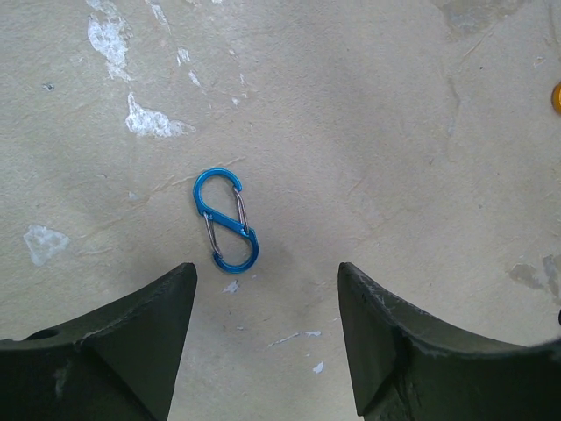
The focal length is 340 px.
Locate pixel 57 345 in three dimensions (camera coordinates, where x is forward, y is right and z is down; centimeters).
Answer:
(6.1, -4.1, 2.4)

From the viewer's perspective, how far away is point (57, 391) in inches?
2.22

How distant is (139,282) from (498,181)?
0.698ft

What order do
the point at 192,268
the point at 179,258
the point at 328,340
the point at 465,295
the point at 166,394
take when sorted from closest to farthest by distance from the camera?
the point at 166,394, the point at 192,268, the point at 179,258, the point at 328,340, the point at 465,295

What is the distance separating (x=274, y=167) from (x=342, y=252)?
0.06 m

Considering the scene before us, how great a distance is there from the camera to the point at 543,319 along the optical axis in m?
0.24

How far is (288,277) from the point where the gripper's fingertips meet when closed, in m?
0.04

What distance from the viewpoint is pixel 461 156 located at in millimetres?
199

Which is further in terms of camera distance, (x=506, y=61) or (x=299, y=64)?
(x=506, y=61)

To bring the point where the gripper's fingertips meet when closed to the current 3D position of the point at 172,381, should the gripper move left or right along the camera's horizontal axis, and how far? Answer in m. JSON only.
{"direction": "left", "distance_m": 0.030}

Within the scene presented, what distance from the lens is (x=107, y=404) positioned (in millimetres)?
72

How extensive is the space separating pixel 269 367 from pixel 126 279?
0.09 metres

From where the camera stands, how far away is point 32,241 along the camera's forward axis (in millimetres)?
146

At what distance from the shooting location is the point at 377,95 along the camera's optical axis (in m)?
0.18

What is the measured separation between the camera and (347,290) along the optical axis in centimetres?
12.5

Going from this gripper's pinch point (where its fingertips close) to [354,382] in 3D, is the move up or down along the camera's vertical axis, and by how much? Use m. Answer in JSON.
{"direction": "down", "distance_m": 0.032}

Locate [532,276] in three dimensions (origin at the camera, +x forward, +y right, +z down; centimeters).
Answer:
(22.8, 16.7, 4.3)

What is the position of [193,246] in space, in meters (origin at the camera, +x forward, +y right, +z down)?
(0.164, -0.044, 0.016)

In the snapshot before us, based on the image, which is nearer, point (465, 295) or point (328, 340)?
point (328, 340)

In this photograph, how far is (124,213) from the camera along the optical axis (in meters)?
0.15

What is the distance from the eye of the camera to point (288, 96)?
0.548 feet

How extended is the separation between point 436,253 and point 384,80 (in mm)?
105

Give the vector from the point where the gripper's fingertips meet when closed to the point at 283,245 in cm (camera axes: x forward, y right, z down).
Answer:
(2.9, 0.7, -0.8)

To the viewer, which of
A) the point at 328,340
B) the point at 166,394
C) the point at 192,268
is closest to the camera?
the point at 166,394

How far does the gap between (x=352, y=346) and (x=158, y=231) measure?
3.94 inches

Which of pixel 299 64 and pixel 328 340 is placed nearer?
pixel 299 64

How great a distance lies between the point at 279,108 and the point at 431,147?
3.59 inches
